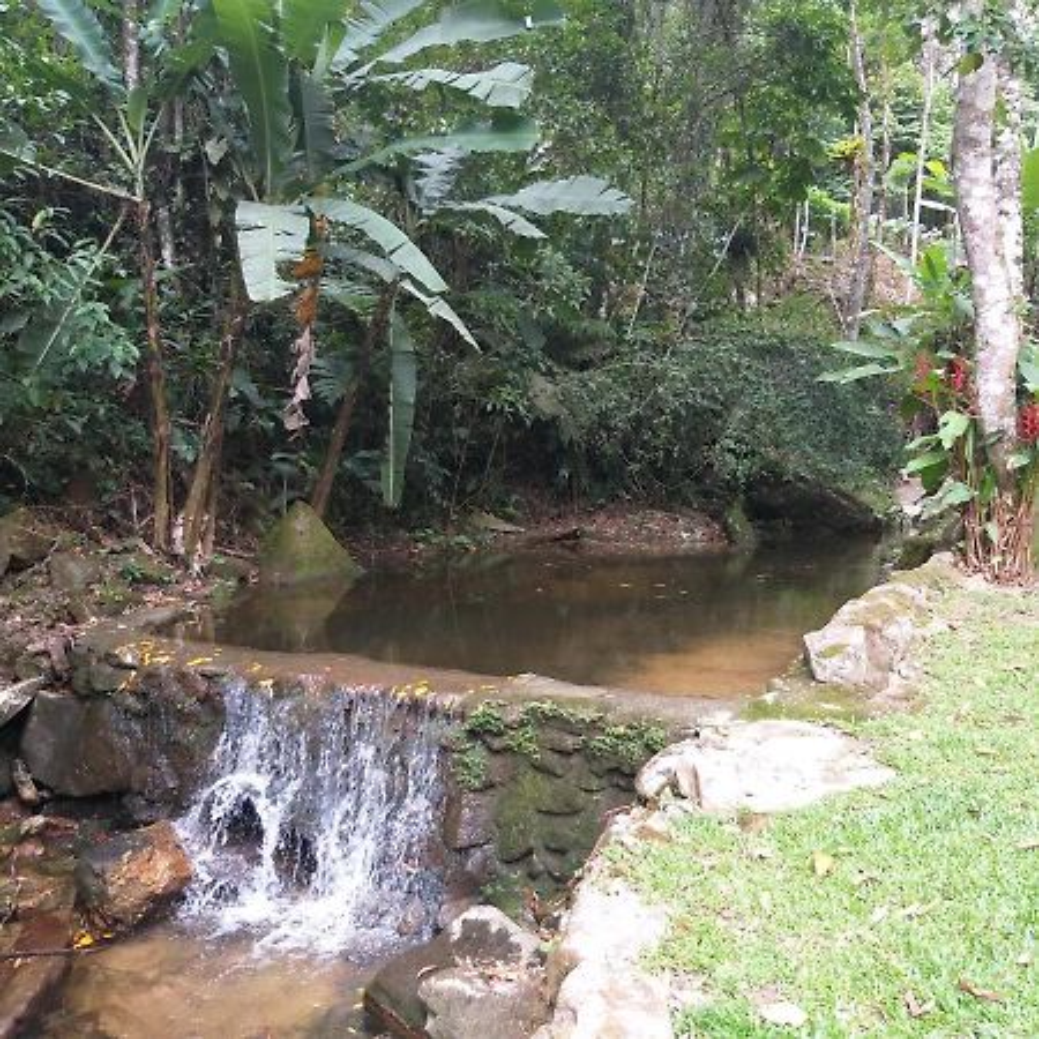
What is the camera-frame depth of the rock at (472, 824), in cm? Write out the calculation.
Edge pixels: (465, 791), (465, 850)
True span parallel to the image plane ~ 31.4 cm
Span in the image = 850 - 791 = 59 px
Focal length ~ 1070 px
Depth = focal length * true span / span in the image = 1070 * 31.4 / 59 = 569.5 cm
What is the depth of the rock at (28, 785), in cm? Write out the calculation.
Edge pixels: (14, 760), (37, 804)
True span parallel to the image plane ~ 32.1 cm
Span in the image = sqrt((37 - 14)**2 + (804 - 760)**2) = 50 px
Depth = focal length * true span / span in the image = 1070 * 32.1 / 50 = 686.9 cm
